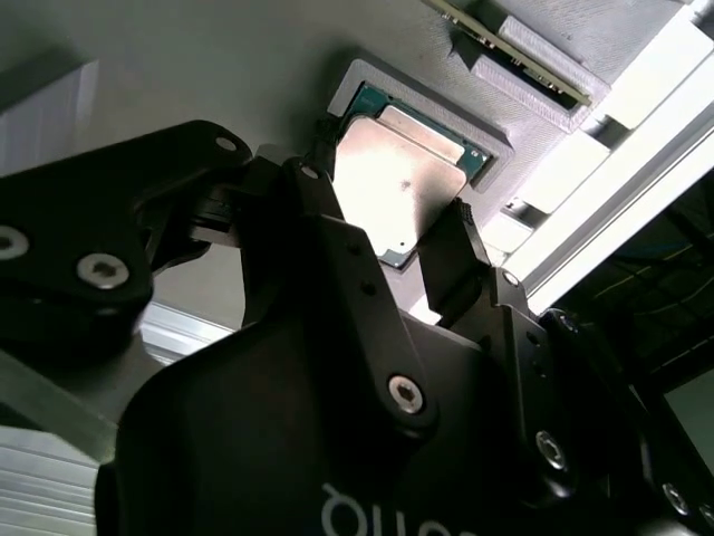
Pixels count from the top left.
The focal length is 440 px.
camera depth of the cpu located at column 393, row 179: 14.3 centimetres
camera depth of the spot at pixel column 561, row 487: 7.2 centimetres
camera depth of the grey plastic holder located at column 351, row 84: 12.5 centimetres
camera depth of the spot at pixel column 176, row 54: 13.1 centimetres
